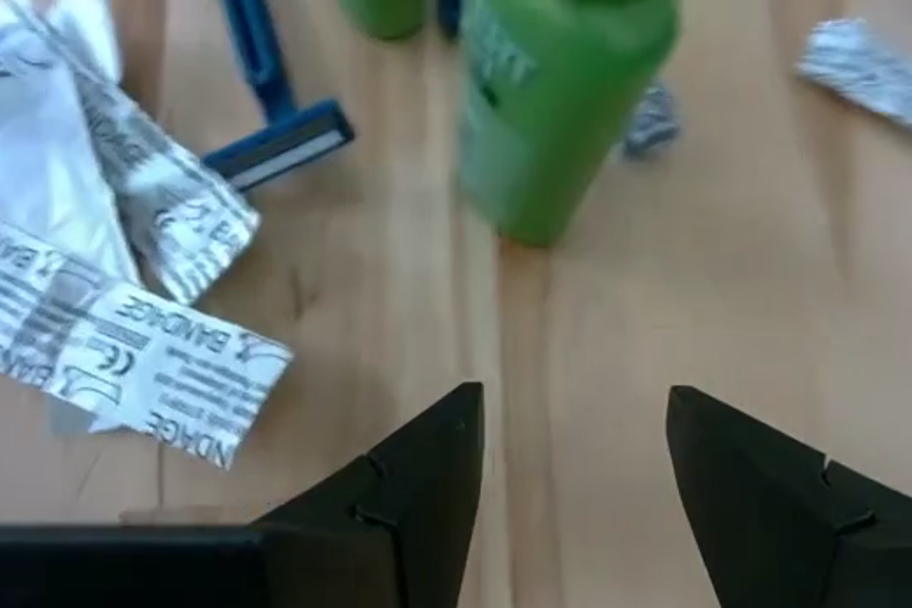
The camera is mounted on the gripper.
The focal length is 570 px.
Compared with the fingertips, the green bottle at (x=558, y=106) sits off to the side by 0.005 meters left.
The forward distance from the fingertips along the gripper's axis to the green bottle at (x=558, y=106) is 0.007 meters.
